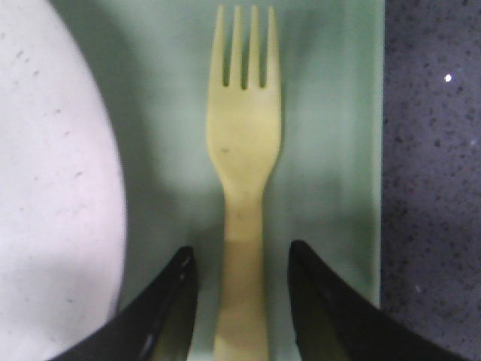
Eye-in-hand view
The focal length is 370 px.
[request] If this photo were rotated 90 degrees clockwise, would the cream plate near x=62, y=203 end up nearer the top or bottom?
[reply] Top.
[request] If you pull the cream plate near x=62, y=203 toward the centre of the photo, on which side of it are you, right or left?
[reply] Right.
